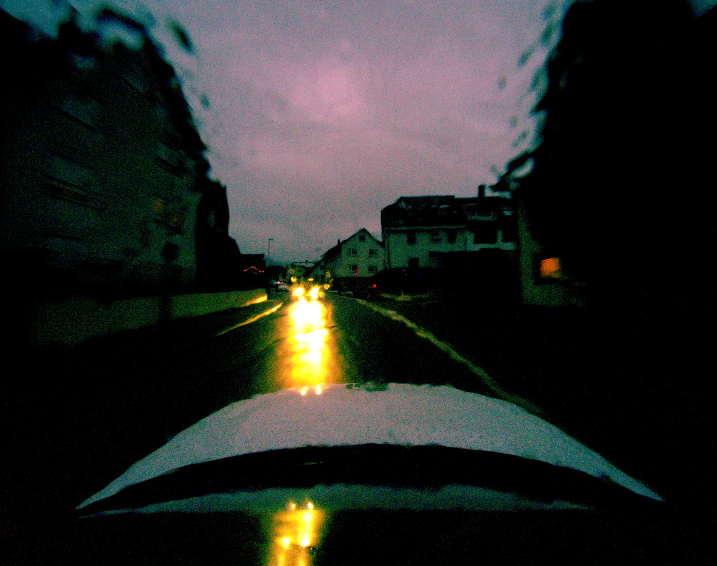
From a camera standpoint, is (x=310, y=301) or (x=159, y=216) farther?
(x=310, y=301)

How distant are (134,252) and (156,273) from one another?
1379mm

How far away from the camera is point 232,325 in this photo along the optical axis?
9670mm

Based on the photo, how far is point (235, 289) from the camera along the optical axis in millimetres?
16003

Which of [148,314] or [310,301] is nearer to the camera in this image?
[148,314]

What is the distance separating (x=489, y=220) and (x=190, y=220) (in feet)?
80.9

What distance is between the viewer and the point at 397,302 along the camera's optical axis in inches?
718

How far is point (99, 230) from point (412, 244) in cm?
2204

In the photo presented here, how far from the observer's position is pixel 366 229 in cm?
5028

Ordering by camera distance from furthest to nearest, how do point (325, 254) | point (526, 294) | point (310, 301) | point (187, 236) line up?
point (325, 254) > point (310, 301) > point (187, 236) > point (526, 294)

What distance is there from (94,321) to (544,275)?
49.1 ft

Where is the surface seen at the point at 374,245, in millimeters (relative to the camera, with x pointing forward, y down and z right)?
(51353, -6755, 2180)

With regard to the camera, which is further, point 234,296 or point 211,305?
point 234,296

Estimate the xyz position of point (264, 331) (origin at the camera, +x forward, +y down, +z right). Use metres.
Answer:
(8.75, 1.61, -3.23)

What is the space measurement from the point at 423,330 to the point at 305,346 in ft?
12.2

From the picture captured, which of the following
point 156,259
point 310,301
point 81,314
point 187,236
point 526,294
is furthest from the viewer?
point 310,301

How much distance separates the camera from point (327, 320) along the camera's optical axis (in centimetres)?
1088

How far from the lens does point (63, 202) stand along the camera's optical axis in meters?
9.25

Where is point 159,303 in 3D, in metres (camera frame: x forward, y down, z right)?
(9.47, 0.78, -7.21)

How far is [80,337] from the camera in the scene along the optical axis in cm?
662

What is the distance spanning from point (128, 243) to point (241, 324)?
6355 millimetres

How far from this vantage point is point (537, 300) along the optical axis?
35.7ft

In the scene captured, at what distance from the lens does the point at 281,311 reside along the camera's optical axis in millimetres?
15275
